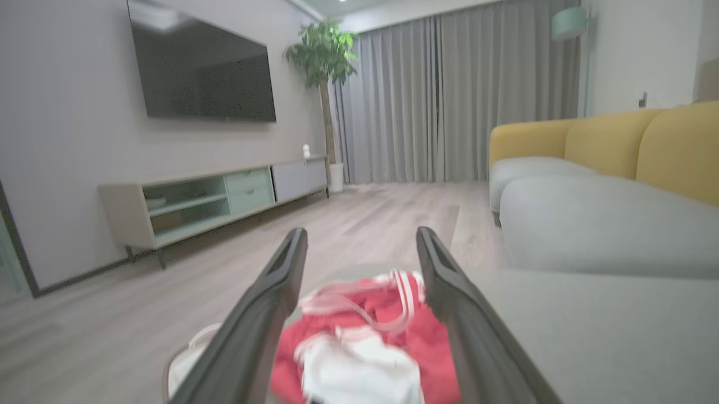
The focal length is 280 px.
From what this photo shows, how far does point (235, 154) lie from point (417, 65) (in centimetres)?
255.8

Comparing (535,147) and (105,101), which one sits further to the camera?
(535,147)

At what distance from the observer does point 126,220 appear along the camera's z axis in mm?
1509

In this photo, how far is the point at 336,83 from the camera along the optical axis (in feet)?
12.905

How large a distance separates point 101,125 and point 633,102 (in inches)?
137.19

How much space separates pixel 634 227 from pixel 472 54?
334.0 centimetres

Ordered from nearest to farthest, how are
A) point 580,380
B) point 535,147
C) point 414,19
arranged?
point 580,380
point 535,147
point 414,19

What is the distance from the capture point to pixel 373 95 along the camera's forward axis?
3785 millimetres

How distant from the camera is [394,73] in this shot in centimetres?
362.0

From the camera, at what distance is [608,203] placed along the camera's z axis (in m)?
0.804

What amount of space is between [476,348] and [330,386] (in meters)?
0.201

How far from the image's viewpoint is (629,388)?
22.3 centimetres

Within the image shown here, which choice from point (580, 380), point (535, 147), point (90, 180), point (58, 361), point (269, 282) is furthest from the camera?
point (535, 147)

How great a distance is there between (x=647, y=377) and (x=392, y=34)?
4.117m

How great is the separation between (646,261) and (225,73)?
2607 millimetres

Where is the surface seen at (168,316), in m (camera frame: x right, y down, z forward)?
(-0.777, 0.415, 1.092)

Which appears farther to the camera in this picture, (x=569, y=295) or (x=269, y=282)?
(x=569, y=295)

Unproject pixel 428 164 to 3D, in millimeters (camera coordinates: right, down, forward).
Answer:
(930, -679, 3742)

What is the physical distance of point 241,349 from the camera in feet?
0.190

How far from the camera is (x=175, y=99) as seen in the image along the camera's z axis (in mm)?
1785

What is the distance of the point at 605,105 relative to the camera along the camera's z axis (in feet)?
7.622

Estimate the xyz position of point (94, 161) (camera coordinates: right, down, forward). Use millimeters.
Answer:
(-1500, -297, 1485)

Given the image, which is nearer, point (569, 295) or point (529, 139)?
point (569, 295)
